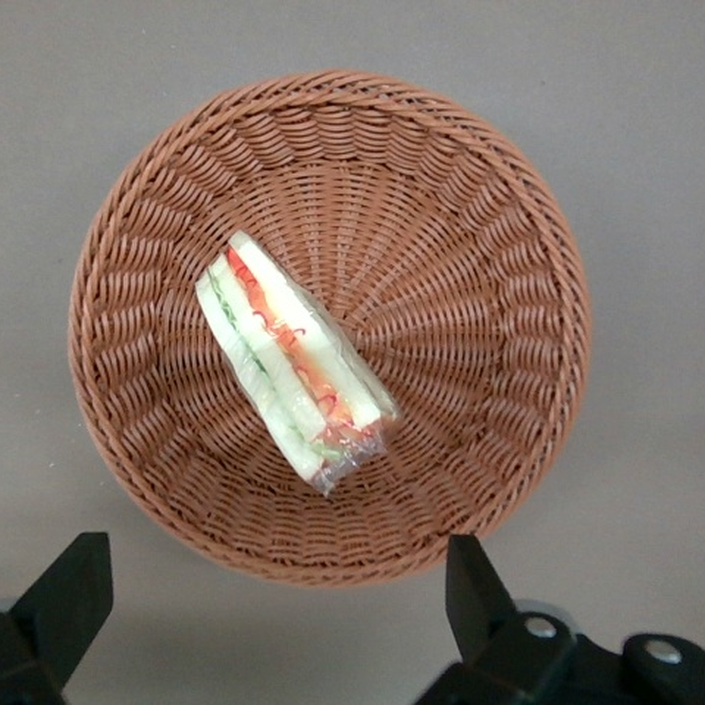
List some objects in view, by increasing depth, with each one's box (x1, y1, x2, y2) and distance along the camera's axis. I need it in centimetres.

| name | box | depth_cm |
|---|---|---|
| wrapped sandwich | [195, 231, 400, 495] | 25.9 |
| brown wicker basket | [69, 72, 590, 586] | 35.1 |

